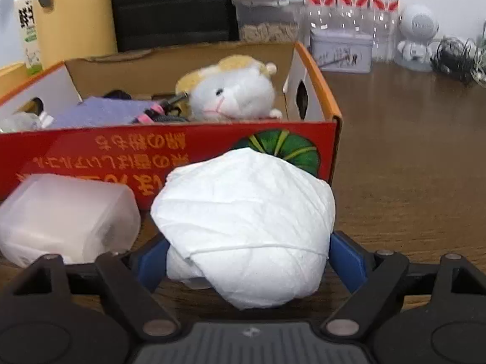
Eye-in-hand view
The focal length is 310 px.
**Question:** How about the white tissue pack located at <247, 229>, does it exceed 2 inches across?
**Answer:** Yep.

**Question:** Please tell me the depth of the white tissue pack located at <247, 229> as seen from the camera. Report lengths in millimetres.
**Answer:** ~111 millimetres.

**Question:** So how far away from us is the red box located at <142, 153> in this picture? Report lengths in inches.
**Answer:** ~7.1 inches.

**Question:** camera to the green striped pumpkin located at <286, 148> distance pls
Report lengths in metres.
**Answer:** ~0.174 metres.

